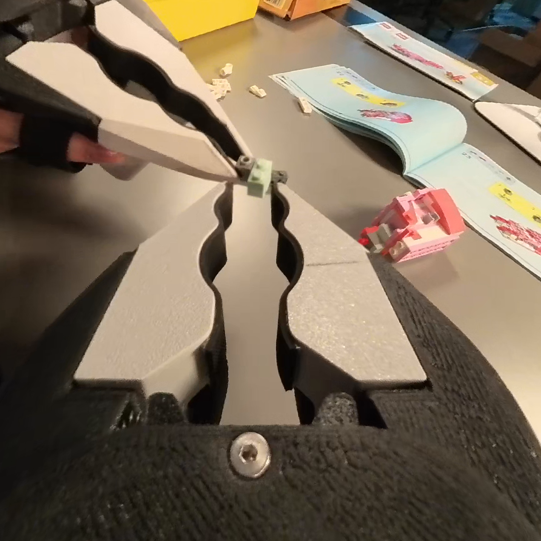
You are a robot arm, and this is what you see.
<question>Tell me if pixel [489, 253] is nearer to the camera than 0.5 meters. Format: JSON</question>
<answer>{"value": true}</answer>
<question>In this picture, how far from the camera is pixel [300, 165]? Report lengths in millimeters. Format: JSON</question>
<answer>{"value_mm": 279}</answer>
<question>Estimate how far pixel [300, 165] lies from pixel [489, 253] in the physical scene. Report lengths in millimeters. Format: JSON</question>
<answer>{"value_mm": 161}</answer>
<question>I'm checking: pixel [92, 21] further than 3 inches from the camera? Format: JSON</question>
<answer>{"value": true}</answer>
